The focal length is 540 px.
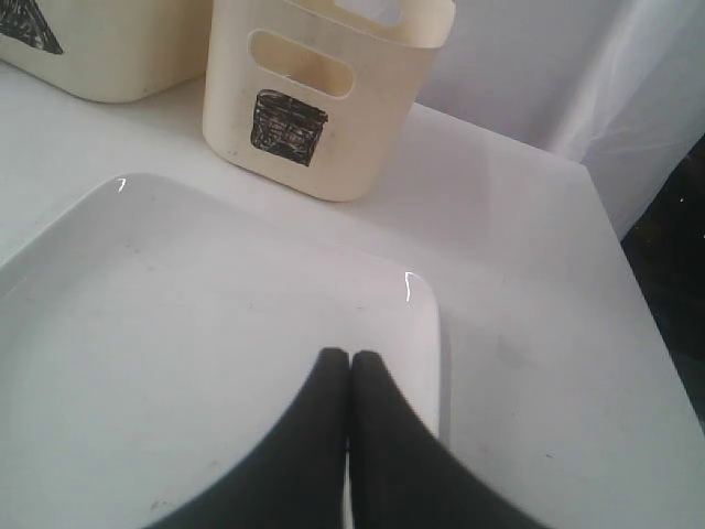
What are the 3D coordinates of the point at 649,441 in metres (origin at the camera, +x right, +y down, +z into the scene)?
(0.201, 0.133, 0.368)

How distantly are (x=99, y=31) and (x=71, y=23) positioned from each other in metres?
0.020

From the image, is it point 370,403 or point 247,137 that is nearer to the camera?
point 370,403

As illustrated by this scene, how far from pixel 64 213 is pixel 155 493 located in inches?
7.39

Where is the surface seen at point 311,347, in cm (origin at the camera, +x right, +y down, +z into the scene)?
(-2.5, 6.6, 34.0)

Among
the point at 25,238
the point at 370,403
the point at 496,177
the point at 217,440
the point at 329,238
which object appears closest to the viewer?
the point at 370,403

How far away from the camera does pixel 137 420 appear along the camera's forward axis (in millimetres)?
271

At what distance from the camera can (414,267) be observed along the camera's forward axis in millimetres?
440

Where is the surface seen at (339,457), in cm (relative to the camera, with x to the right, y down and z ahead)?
(-0.2, 3.1, 7.9)

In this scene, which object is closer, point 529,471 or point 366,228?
point 529,471

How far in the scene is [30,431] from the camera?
25.2cm

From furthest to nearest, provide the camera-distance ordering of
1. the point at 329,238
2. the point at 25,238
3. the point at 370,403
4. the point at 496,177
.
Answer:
the point at 496,177 > the point at 329,238 > the point at 25,238 > the point at 370,403

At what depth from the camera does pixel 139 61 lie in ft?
1.531

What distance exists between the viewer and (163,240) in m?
0.373

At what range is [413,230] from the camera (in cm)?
48.1

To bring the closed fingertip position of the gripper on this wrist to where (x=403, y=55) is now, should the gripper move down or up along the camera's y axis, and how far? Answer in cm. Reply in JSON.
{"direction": "up", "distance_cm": 15.9}

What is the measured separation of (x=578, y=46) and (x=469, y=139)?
18.4 cm

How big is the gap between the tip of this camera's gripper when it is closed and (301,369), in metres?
0.211

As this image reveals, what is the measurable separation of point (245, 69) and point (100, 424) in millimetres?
260

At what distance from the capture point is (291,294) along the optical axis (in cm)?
37.0

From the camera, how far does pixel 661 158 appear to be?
74.3 cm

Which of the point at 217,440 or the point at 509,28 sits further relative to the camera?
the point at 509,28

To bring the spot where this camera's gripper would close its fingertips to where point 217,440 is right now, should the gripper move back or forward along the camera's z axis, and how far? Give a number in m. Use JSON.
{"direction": "forward", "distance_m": 0.155}

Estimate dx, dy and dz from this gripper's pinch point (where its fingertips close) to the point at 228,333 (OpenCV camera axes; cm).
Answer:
(-7.3, 2.3, 20.9)

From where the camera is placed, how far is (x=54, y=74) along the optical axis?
0.462 m

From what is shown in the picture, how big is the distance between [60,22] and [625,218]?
75.5 cm

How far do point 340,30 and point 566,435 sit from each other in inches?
11.84
